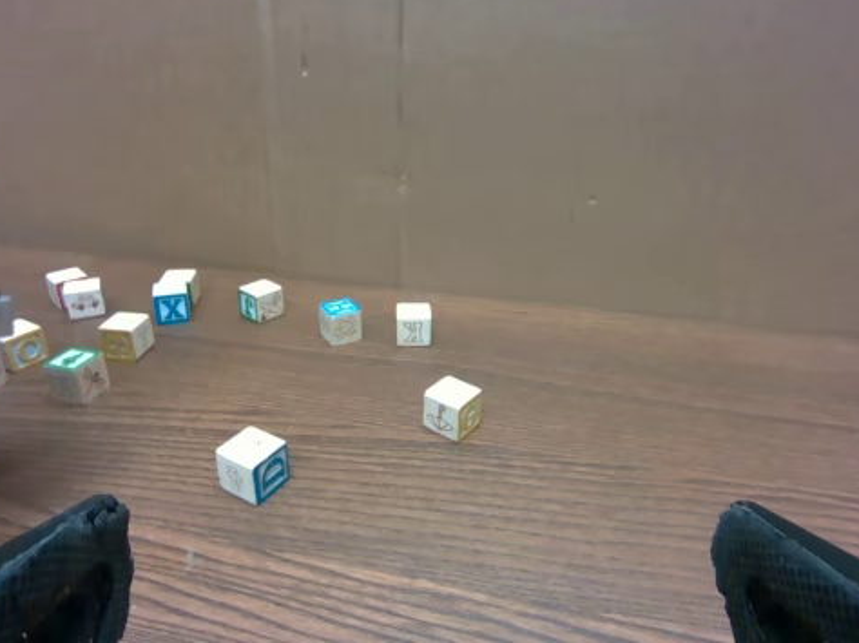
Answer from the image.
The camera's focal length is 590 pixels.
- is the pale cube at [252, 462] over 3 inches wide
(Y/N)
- N
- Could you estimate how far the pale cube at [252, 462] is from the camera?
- 33.9 centimetres
